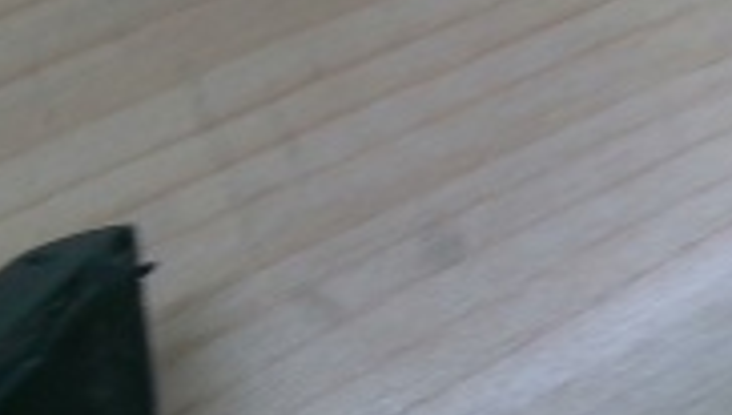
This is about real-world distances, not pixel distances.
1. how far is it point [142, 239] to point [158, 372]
1.7 cm
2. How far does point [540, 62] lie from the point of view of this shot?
11.8 cm
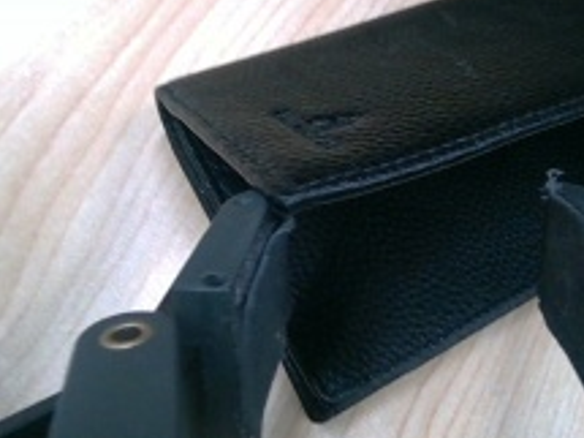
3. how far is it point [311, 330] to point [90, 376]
6.9 cm
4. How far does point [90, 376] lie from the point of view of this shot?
6.4 cm
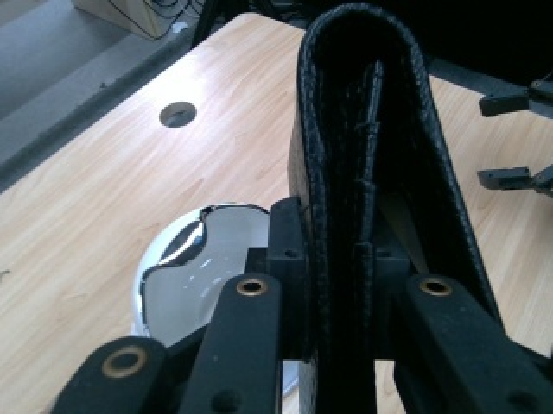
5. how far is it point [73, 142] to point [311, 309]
49.7 cm
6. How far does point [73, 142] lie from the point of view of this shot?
48.5 cm
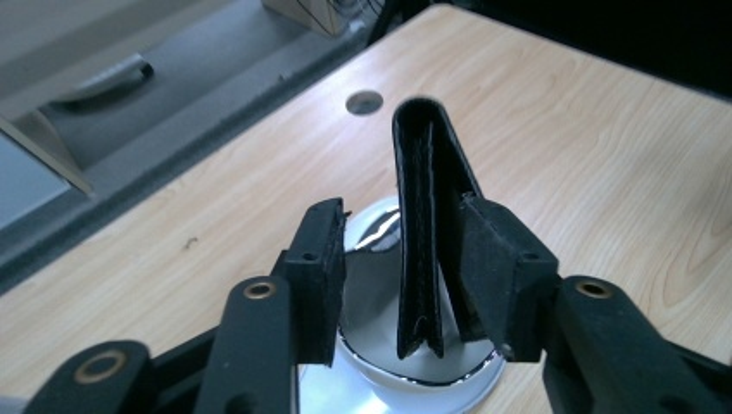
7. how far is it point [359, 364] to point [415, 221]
14.3 cm
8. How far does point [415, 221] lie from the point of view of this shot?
11.7 cm
